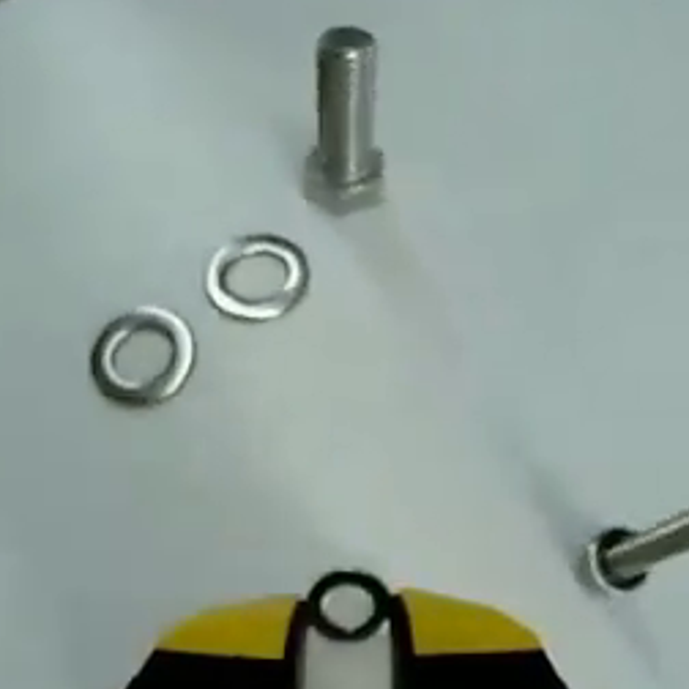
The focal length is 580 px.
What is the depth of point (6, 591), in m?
0.147
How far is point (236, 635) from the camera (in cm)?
8.6
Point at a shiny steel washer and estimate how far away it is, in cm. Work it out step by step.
Location: (255, 247)
Edge pixels: (206, 278), (307, 278)
Size in pixels = 307 - 206 = 101 px
Physical size ≈ 3.6 cm
Depth = focal length * physical size / size in pixels = 580 * 3.6 / 101 = 20.7 cm
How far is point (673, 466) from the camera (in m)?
0.163
